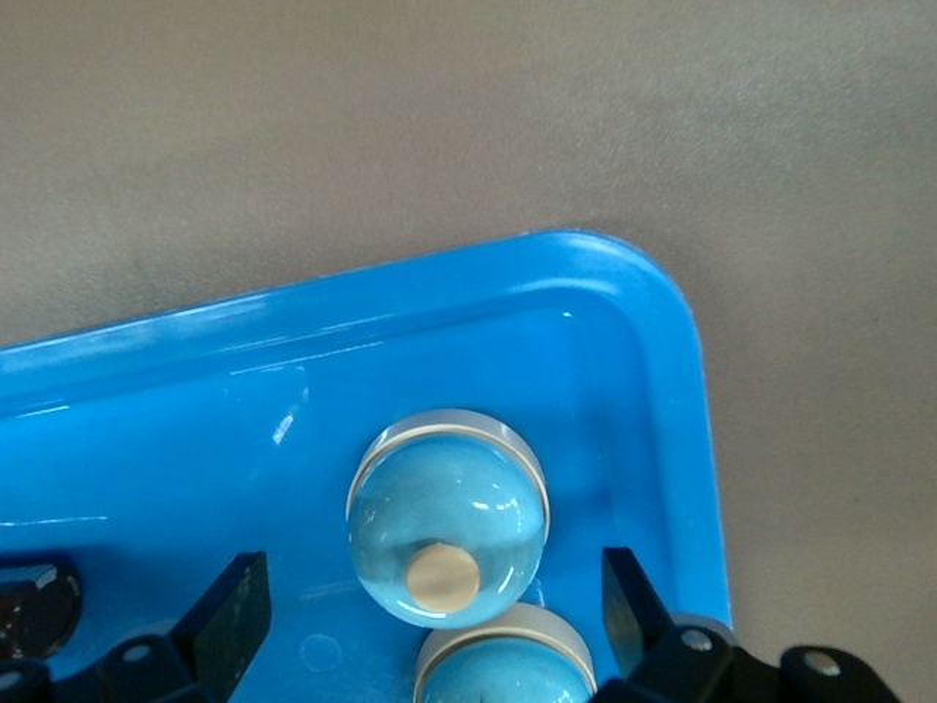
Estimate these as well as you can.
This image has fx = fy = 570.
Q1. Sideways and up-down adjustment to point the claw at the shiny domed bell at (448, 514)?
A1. Right: 0.004 m / up: 0.018 m

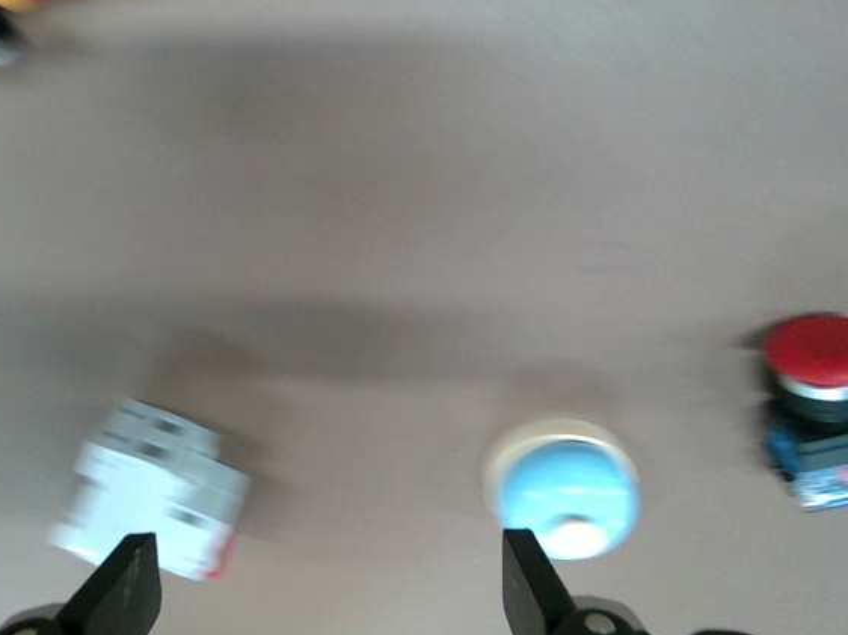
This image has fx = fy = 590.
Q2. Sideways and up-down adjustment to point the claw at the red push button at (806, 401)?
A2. Right: 0.182 m / up: 0.024 m

